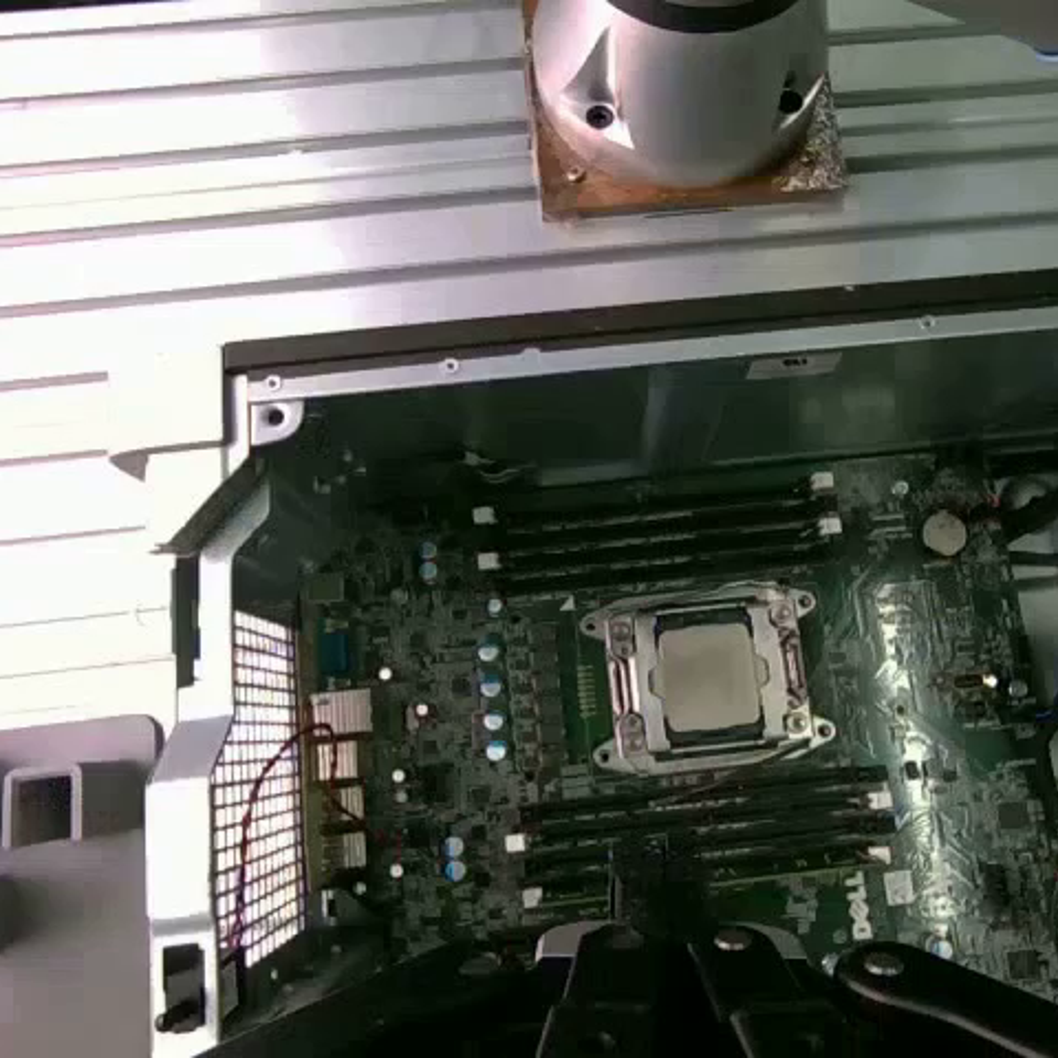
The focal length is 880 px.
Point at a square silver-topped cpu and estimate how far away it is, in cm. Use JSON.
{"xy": [708, 682], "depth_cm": 36.8}
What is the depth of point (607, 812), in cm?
36.2
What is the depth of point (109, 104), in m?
0.28
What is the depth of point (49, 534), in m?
0.37
